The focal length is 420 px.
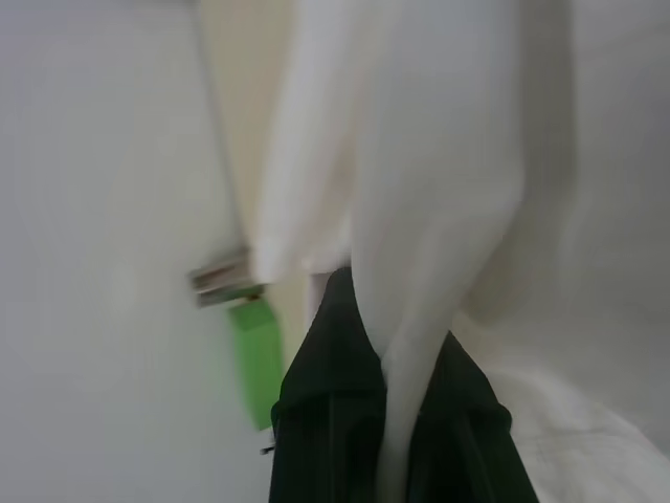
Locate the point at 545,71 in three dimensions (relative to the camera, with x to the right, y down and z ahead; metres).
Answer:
(0.061, -0.052, 0.118)

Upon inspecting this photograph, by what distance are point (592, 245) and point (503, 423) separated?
0.271ft

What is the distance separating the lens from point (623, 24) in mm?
104

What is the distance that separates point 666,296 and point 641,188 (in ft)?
0.101

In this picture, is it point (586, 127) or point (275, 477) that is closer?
point (275, 477)

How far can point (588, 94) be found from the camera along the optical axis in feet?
0.365

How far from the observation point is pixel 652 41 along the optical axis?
0.101m

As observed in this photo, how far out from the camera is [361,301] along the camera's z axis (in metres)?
0.071

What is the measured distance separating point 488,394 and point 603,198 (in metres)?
0.084

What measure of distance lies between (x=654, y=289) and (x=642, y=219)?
2.0 cm

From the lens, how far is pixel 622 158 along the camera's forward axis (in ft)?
0.361

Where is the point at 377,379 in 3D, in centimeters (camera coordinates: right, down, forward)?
(0.6, 1.8, 5.9)

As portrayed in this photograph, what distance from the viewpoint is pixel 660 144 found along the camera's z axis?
10.4 cm

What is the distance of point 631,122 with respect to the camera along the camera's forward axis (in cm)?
10.6

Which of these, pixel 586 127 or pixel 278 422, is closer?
pixel 278 422

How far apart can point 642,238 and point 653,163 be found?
20 mm

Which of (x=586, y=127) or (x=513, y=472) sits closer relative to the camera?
(x=513, y=472)

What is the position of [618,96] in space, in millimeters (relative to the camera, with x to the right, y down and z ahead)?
(75, -41, 107)

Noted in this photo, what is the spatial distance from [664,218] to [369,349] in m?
0.097

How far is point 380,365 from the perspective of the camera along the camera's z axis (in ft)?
0.199

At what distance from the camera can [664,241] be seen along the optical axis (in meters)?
0.109
